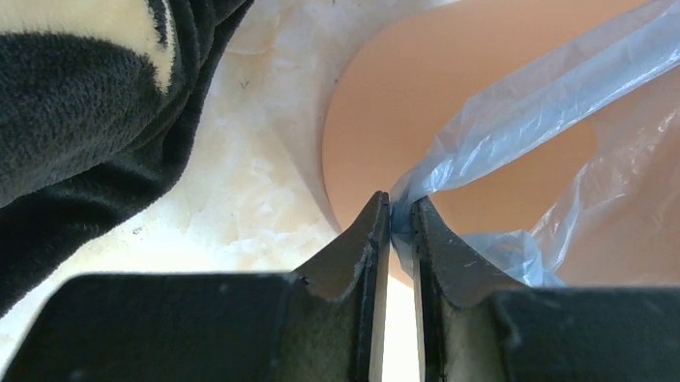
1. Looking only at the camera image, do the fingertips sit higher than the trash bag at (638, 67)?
No.
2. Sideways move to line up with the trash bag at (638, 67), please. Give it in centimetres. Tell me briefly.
Should be 8.0 cm right.
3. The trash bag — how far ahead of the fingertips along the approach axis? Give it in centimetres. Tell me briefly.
2.9 cm forward.
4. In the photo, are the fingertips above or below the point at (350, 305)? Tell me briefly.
The fingertips appear above the point at (350, 305) in the photo.
